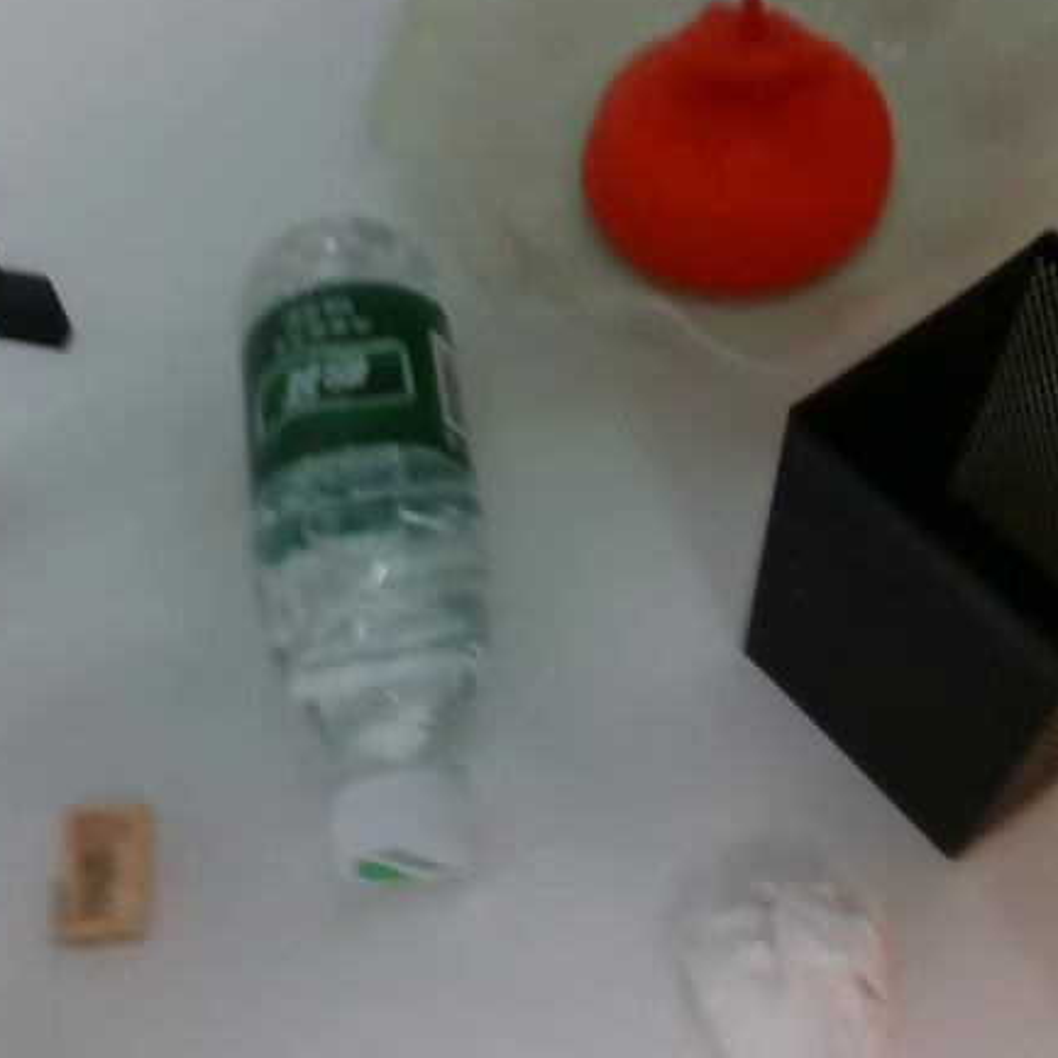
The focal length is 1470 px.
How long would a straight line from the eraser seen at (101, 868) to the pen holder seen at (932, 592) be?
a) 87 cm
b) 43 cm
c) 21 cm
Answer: c)
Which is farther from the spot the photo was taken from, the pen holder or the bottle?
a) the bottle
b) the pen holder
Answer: a)
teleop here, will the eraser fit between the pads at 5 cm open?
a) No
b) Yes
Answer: b)
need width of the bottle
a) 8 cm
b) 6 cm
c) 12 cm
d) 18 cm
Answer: b)
